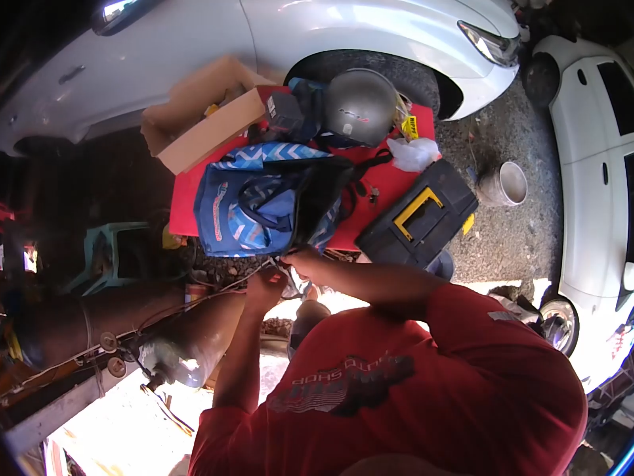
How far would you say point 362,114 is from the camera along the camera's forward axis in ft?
1.98

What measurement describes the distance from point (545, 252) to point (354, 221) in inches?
83.35

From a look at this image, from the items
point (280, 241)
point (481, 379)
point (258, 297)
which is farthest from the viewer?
point (280, 241)

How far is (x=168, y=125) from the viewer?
706mm

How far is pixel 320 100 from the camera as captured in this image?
661 millimetres

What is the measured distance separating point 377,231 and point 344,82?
435 mm

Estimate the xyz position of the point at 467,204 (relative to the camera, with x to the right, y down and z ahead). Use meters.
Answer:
(0.456, -0.105, 0.633)

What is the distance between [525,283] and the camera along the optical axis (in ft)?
4.91

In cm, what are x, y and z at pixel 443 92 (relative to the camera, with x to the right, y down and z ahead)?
(63.6, -75.0, 95.8)

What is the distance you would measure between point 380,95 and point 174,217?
807 mm

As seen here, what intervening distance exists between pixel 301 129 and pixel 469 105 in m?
0.88

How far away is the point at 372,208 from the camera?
31.50 inches

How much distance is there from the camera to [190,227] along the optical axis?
76.6cm

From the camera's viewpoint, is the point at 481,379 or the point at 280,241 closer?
the point at 481,379

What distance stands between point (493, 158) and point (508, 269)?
36.51 inches

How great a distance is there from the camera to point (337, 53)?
0.84m

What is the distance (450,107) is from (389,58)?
451mm

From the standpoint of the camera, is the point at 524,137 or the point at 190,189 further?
the point at 524,137

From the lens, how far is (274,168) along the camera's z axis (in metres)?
0.68

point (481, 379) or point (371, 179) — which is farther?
point (371, 179)

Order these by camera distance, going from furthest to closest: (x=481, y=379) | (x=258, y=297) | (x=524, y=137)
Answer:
(x=524, y=137)
(x=258, y=297)
(x=481, y=379)

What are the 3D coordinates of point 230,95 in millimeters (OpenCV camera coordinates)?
(-332, -540, 767)

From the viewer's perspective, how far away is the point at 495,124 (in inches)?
62.60
